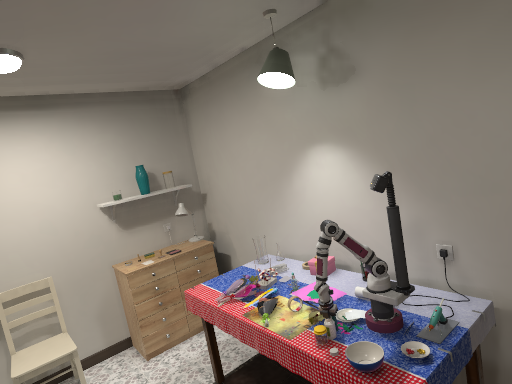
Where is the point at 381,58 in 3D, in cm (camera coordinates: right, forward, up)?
(69.8, 186.3, 74.3)

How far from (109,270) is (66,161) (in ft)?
3.599

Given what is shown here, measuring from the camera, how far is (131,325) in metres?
3.210

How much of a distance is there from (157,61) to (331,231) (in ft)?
6.440

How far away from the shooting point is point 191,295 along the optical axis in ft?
7.896

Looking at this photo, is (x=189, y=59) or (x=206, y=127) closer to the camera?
(x=189, y=59)

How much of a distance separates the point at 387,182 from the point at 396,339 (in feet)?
2.289

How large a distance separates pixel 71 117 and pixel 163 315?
2.005 metres

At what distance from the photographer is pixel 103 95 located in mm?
3229

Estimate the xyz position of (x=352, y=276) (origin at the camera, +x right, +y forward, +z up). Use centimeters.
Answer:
(63.7, 221.2, -55.8)

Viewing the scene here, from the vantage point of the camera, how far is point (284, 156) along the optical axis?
2.644 metres

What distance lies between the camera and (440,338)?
1.424 metres

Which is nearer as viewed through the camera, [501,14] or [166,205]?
[501,14]

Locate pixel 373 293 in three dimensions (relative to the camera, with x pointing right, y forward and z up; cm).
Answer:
(54.5, 155.4, -47.1)

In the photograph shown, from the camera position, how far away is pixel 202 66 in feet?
9.764

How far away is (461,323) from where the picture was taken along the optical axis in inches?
59.43

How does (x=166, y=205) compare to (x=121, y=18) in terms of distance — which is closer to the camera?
(x=121, y=18)

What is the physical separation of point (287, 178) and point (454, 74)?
1356 millimetres

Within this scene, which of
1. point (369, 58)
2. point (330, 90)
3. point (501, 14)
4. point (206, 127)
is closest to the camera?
point (501, 14)

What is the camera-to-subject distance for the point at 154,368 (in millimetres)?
2909

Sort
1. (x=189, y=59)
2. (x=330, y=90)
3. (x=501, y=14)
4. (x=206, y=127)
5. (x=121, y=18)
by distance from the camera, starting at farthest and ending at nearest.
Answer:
1. (x=206, y=127)
2. (x=189, y=59)
3. (x=330, y=90)
4. (x=121, y=18)
5. (x=501, y=14)

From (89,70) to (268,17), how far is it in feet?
4.628

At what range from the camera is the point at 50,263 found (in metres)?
2.943
